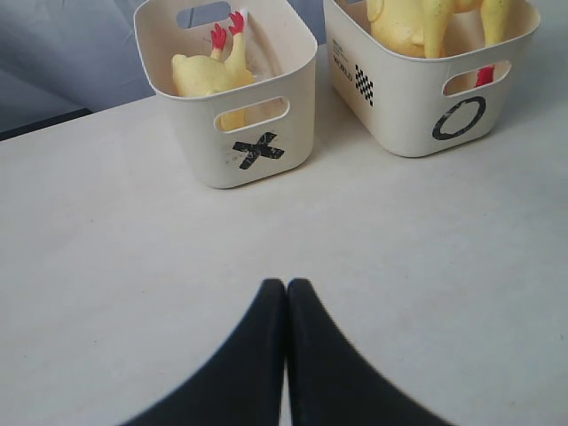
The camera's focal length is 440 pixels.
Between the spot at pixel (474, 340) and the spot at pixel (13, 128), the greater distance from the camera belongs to the spot at pixel (13, 128).
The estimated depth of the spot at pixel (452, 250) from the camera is 17.4 inches.
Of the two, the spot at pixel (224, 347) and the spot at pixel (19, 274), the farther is the spot at pixel (19, 274).
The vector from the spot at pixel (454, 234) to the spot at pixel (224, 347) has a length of 16.4 inches.
